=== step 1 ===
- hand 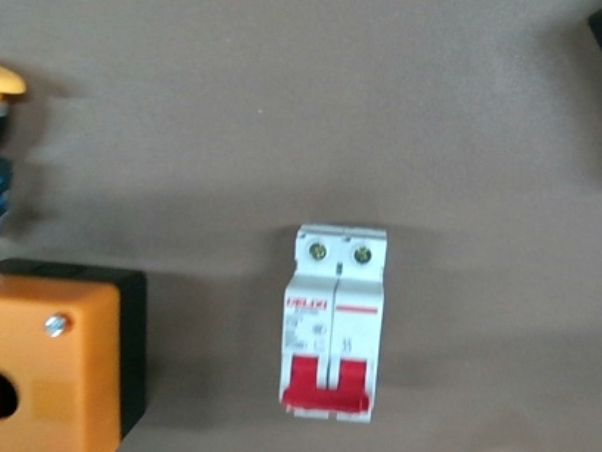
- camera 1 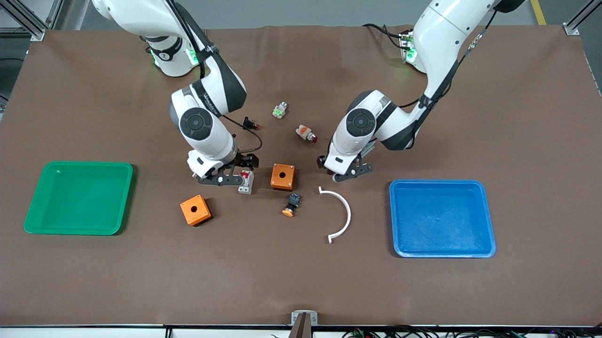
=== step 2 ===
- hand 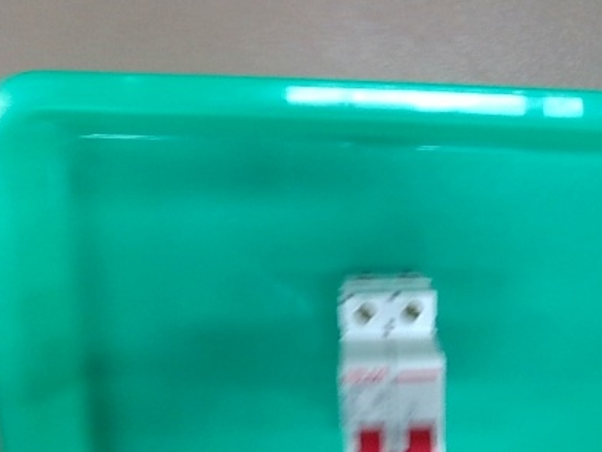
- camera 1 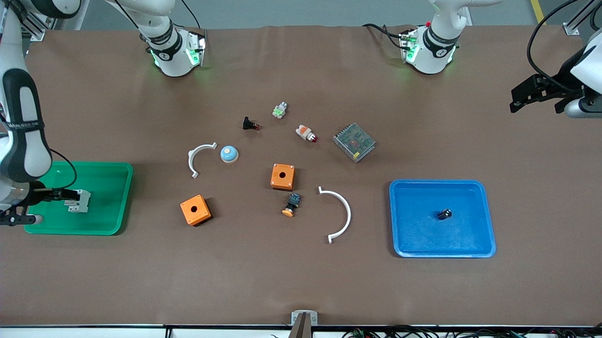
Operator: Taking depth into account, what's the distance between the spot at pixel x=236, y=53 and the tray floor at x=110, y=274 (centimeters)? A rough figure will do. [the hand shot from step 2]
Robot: approx. 11 cm
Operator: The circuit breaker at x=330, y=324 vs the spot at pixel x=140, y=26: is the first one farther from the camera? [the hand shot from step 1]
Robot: no
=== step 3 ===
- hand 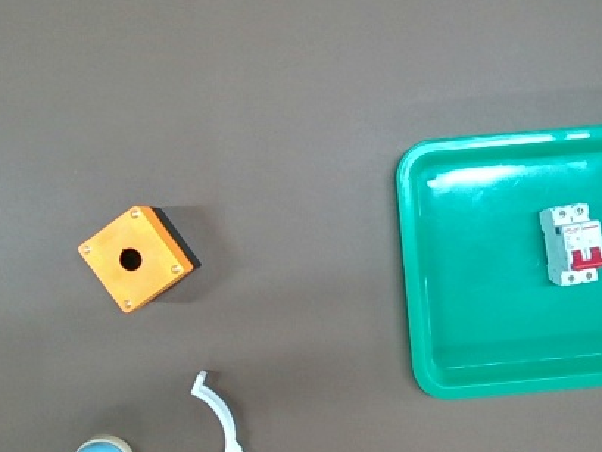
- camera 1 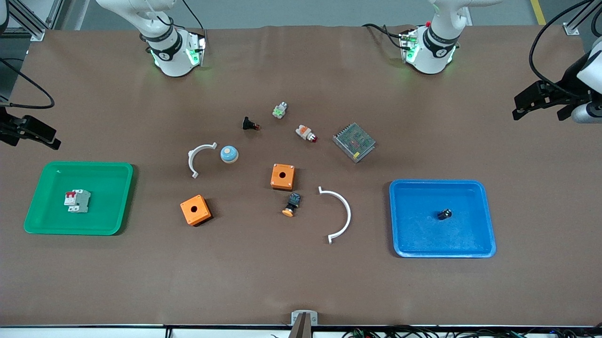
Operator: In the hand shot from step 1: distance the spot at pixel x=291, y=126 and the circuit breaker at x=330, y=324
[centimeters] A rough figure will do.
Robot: approx. 10 cm
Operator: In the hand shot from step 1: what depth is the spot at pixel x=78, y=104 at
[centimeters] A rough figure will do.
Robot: approx. 27 cm
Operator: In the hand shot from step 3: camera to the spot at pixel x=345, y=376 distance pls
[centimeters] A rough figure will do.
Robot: approx. 60 cm
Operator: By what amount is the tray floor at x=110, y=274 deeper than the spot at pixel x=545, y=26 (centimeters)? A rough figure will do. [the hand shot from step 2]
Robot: approx. 4 cm
